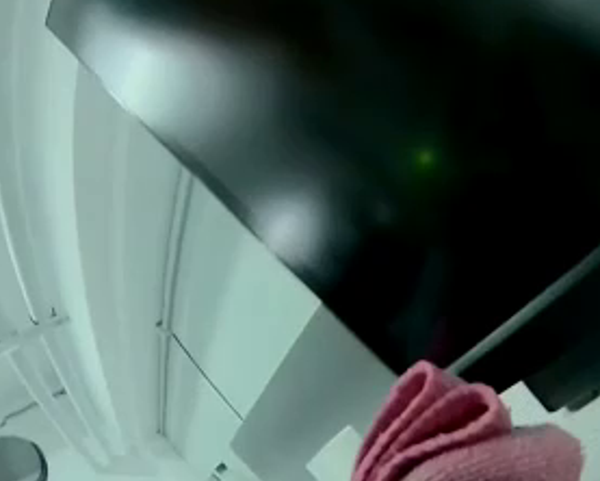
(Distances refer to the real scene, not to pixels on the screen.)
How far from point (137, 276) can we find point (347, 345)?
47.19 inches

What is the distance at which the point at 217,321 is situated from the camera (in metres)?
1.369

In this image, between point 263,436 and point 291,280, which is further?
point 291,280

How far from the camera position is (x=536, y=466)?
63 millimetres

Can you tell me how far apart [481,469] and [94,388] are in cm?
275.4

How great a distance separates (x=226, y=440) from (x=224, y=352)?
845 mm

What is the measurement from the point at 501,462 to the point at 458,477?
0.047 feet

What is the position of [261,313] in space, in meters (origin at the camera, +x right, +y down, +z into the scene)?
(-0.142, 0.248, 1.150)

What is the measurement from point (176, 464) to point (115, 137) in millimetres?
3015

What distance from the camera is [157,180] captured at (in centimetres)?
116.3

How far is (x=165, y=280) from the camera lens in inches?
59.57

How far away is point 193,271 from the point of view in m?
1.372

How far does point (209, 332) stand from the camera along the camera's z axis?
145.4cm

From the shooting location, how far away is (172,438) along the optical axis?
2.766 meters

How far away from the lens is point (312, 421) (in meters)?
0.619

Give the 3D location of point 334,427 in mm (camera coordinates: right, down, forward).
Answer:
(58, 373, 583)

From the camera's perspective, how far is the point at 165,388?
7.241 ft

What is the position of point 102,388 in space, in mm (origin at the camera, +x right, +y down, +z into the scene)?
(-1452, 939, 2090)

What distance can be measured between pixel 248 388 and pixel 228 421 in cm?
47.8

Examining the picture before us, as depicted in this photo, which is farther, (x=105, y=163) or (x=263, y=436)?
(x=105, y=163)
